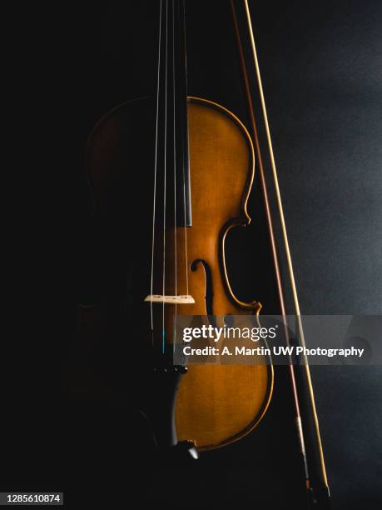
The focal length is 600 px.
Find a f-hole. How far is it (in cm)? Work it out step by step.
Pixel: (207, 283)
Opposite edges: (200, 258), (212, 314)
Span in the image = √((212 - 200)² + (314 - 258)²) = 57 px
Real span ≈ 5.8 cm
Distance from the camera = focal length × real span / span in the image = 600 × 5.8 / 57 = 61.1 cm
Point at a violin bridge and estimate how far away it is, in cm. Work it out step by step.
Pixel: (170, 299)
Opposite edges: (145, 297), (194, 300)
Span in the image = √((194 - 145)² + (300 - 297)²) = 49 px
Real span ≈ 4.9 cm
Distance from the camera = focal length × real span / span in the image = 600 × 4.9 / 49 = 60.0 cm
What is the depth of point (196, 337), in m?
0.582
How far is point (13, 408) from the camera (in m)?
0.673
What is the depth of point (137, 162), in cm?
63.0
